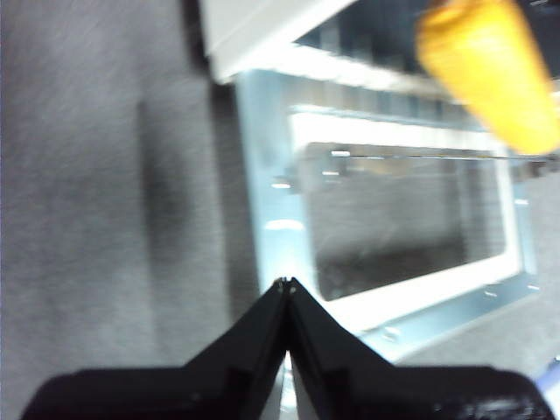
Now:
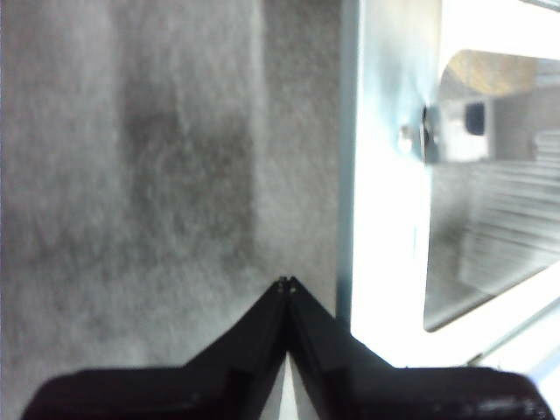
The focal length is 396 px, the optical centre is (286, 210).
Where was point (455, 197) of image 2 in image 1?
[362, 237]
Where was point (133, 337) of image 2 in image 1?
[151, 310]
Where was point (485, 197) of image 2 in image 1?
[387, 238]
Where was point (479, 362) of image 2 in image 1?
[372, 327]
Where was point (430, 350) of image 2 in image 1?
[330, 311]
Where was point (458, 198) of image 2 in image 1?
[364, 237]
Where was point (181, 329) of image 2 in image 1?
[179, 310]
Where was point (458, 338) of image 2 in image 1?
[352, 308]
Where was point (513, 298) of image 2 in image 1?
[396, 290]
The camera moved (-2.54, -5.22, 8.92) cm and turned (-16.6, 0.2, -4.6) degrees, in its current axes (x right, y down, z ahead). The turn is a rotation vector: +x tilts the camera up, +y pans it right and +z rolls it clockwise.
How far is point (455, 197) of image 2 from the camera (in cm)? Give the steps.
Match in image 1: (362, 237)
Lens distortion: small
Corrected for the turn = (362, 237) rotated by (16.6, -0.2, 4.6) degrees = (364, 127)
Parallax in x = 364 - 455 = -91 px
Pixels from centre = 364 - 286 = 78 px
Depth = (focal length * move right - pixels from centre * move ahead) / parallax = (396 * (-2.54) - 78 * 8.92) / (-91) = (-1005.84 - 695.76) / (-91) = -1701.6 / (-91) = 18.7 cm
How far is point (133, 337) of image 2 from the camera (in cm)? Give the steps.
Match in image 1: (151, 310)
Lens distortion: small
Corrected for the turn = (151, 310) rotated by (16.6, -0.2, 4.6) degrees = (150, 183)
Parallax in y = 183 - 337 = -154 px
Pixels from centre = 183 - 210 = -27 px
Depth = (focal length * move down - pixels from centre * move ahead) / parallax = (396 * (-5.22) - (-27) * 8.92) / (-154) = (-2067.12 - (-240.84)) / (-154) = -1826.28 / (-154) = 11.9 cm
